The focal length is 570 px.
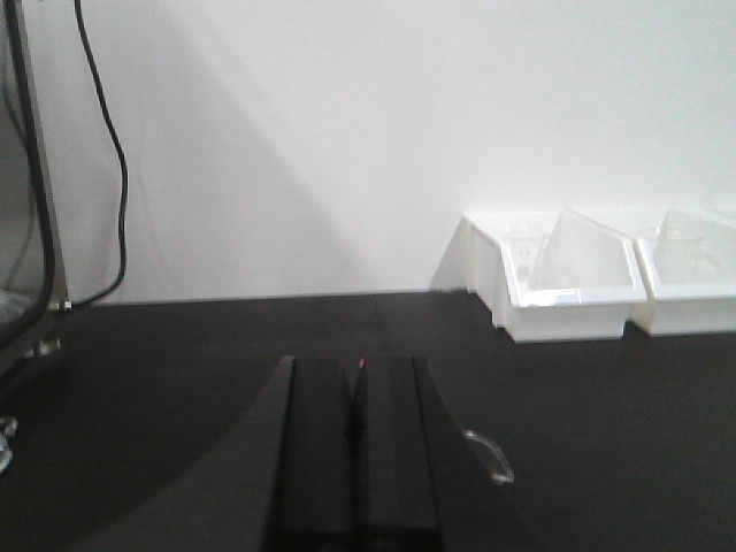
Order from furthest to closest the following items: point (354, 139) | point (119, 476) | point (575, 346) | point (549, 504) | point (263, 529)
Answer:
point (354, 139) → point (575, 346) → point (119, 476) → point (549, 504) → point (263, 529)

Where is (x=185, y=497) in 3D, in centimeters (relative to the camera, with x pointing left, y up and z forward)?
(2.1, -3.1, 7.2)

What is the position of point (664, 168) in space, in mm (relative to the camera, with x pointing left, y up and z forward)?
(-463, 122, 853)

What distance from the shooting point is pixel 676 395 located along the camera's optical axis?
1.799 feet

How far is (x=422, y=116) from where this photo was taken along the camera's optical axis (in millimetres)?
811

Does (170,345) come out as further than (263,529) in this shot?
Yes

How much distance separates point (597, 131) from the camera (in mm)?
833

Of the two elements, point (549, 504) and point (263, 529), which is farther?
point (549, 504)

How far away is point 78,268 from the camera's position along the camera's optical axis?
2.738 ft

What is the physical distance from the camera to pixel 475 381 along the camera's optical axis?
58.2 centimetres

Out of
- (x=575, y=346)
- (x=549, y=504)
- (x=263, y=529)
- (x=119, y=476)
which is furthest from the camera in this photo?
(x=575, y=346)

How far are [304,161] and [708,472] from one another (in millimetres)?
593

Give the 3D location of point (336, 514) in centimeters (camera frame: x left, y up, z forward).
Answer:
(0.2, -3.6, 7.7)

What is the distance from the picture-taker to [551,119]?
0.824 meters

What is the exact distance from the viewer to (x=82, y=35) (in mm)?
695

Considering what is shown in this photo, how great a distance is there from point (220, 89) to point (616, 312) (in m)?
0.585

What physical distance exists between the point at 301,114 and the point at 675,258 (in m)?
0.567

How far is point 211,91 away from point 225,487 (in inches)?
30.52

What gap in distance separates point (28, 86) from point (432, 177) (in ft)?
1.717

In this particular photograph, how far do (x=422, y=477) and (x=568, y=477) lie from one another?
410mm

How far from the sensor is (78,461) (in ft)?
1.528

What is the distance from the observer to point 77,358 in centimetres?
66.0

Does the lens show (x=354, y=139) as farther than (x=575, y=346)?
Yes
